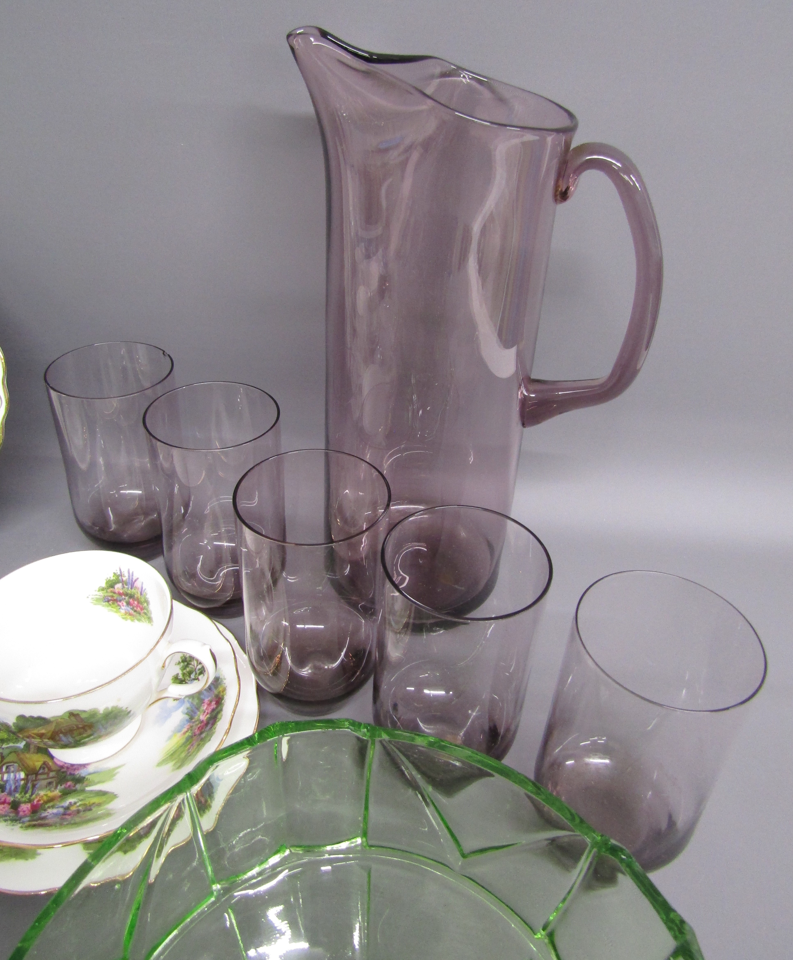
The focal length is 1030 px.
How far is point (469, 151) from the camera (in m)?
0.40
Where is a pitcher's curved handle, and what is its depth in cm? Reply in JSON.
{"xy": [644, 293], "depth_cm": 43.6}
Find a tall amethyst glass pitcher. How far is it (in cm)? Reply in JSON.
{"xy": [449, 265], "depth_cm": 42.2}
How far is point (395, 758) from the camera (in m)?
0.36
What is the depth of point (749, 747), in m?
0.46
